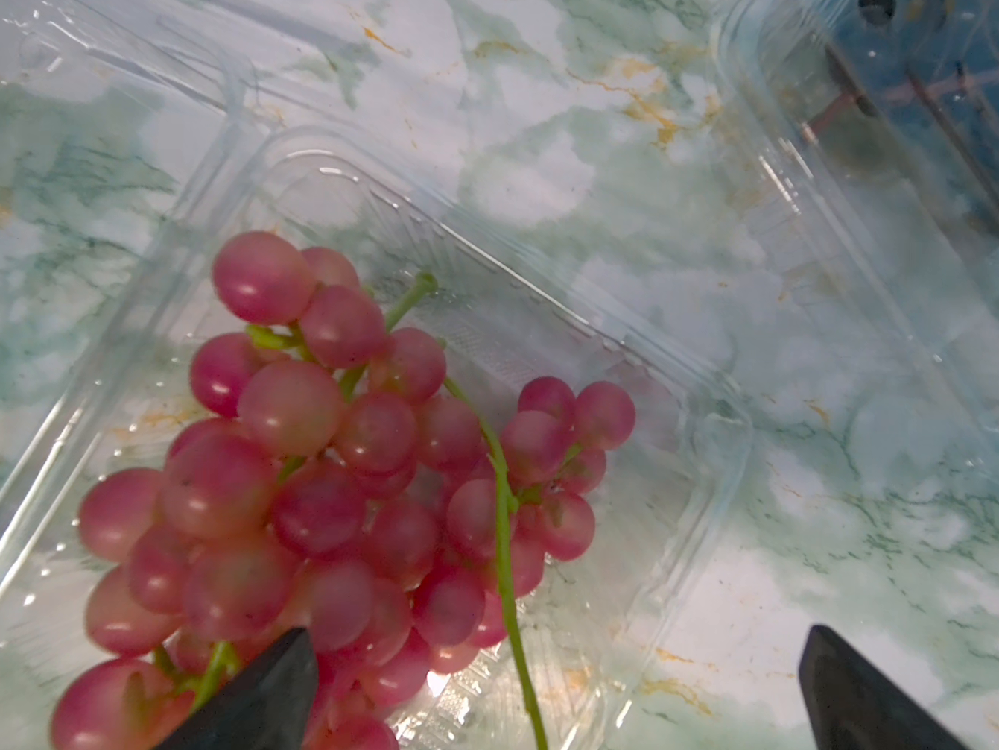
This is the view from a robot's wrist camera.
> How far are the pincers' tips from the container @ (976, 92)?
About 17.4 cm.
> How far should the hand move laterally to line up with the stem @ (499, 459)?
1.2 cm left.
> quick one: wrist camera frame, up or down for the fingers to point at the stem @ (499, 459)
Up.
> Determine the axial distance between the fingertips and the stem @ (499, 459).
About 4.0 cm.
